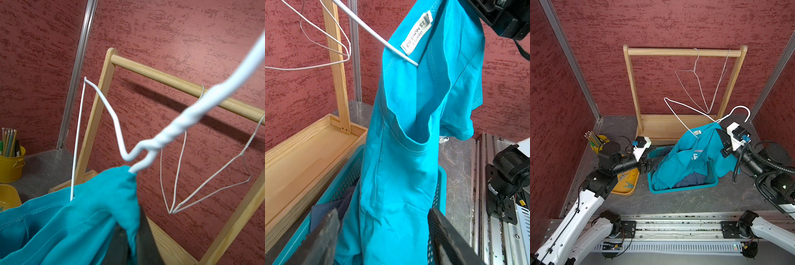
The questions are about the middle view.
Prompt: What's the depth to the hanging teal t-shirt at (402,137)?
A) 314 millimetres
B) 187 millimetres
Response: B)

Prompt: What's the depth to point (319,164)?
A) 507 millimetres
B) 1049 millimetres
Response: A)

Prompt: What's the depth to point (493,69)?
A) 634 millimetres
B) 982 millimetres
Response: A)

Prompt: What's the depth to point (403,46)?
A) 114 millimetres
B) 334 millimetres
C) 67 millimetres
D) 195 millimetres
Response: D)

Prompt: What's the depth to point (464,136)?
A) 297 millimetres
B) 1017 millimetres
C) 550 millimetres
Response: A)

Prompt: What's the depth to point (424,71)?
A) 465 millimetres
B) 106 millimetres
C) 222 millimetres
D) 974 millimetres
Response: C)

